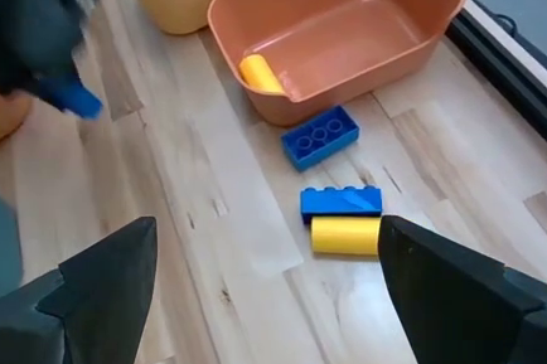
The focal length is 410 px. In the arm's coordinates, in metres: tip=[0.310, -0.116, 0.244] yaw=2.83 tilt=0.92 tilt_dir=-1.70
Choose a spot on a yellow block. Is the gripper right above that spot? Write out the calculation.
Yellow block: at (257, 73)
Where the gripper would land: (315, 349)
Error right in the picture ~ -0.027 m
Error up in the picture ~ 0.248 m
Picture right, in the arm's axes = (cos(yaw), sin(yaw)) = (cos(2.83), sin(2.83)) = (-0.952, 0.307)
Picture up, in the arm's axes = (-sin(yaw), cos(yaw)) = (-0.307, -0.952)
Move = error right * picture right + error up * picture up = -0.027 * (-0.952, 0.307) + 0.248 * (-0.307, -0.952) = (-0.050, -0.244) m
New position = tip + move = (0.310, -0.116) + (-0.050, -0.244) = (0.260, -0.360) m
Distance to move = sqrt((-0.050)**2 + (-0.244)**2) = 0.249 m
Lined up (within 0.02 m)? 0.249 >= 0.02, so no
